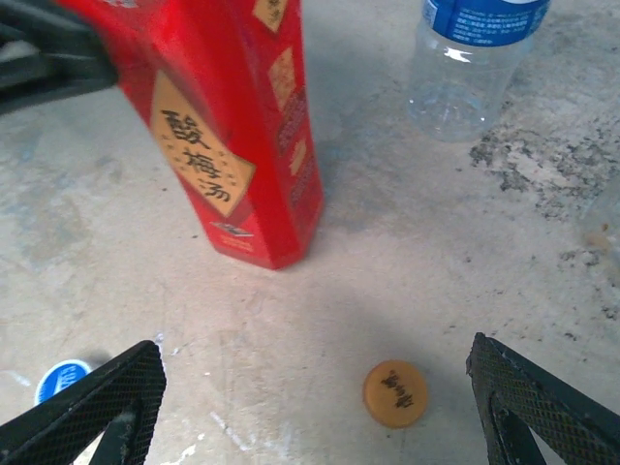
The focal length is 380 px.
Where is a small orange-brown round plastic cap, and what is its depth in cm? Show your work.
Pixel: (394, 385)
Opposite edges: (363, 394), (427, 394)
Apparent size = 427 - 363 = 64 px
Physical size ≈ 2.9 cm
Distance = focal length * physical size / apparent size = 380 * 2.9 / 64 = 17.2 cm
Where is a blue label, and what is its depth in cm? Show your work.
Pixel: (479, 23)
Opposite edges: (427, 23), (540, 23)
Apparent size = 540 - 427 = 113 px
Physical size ≈ 5.6 cm
Distance = focal length * physical size / apparent size = 380 * 5.6 / 113 = 18.8 cm
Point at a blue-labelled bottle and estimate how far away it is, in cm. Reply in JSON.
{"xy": [472, 43], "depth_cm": 19.7}
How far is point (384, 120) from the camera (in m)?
0.275
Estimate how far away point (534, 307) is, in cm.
20.2
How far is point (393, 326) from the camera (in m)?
0.203
